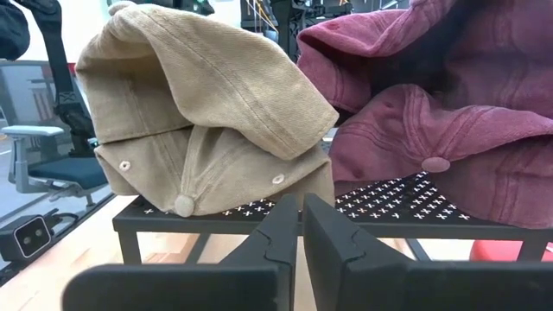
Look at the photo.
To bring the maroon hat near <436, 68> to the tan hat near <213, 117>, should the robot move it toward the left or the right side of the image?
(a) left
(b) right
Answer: a
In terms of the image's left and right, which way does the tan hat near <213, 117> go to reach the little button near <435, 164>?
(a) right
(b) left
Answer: a
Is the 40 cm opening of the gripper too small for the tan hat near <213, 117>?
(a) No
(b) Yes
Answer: a
